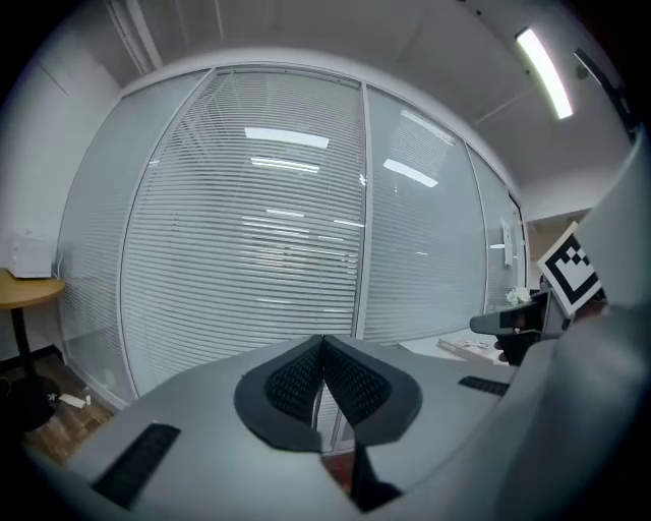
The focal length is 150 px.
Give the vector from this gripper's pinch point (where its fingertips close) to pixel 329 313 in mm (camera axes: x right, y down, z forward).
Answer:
(9, 143, 435)

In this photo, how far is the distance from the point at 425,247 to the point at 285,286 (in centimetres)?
66.6

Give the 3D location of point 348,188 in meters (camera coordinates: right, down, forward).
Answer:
(0.099, -0.298, 0.598)

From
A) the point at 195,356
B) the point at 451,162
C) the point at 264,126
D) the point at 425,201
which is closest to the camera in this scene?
the point at 195,356

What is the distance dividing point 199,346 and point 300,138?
926 millimetres

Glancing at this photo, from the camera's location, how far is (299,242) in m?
0.540

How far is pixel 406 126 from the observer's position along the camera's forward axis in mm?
728

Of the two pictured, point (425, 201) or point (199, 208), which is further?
point (425, 201)

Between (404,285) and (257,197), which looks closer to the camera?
(257,197)

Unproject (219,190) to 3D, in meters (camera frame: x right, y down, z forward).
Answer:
(-0.394, -0.262, 0.481)

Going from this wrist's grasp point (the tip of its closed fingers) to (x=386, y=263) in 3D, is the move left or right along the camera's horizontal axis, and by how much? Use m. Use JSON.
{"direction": "right", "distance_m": 0.249}

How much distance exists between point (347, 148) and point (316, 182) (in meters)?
0.255

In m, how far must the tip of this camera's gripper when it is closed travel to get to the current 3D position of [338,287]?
0.456

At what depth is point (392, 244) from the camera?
0.628 metres

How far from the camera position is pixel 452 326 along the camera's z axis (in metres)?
0.695

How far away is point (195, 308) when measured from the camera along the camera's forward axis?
1.426 ft

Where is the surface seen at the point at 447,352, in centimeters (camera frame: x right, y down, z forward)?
(49.8, 37.5, 47.1)

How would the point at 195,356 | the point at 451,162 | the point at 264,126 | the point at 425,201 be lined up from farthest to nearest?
the point at 451,162 → the point at 425,201 → the point at 264,126 → the point at 195,356

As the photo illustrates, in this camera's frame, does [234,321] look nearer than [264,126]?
Yes

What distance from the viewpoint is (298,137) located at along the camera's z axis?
1.857ft

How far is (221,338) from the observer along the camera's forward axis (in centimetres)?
44.7

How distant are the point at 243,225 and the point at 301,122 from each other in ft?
1.837

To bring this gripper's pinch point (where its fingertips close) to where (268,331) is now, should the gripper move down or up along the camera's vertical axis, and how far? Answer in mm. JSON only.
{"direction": "down", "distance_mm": 193}

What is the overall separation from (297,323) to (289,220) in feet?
1.209

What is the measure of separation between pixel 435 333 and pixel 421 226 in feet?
1.842

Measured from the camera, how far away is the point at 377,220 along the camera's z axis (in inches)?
24.39

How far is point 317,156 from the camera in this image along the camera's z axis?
22.79 inches
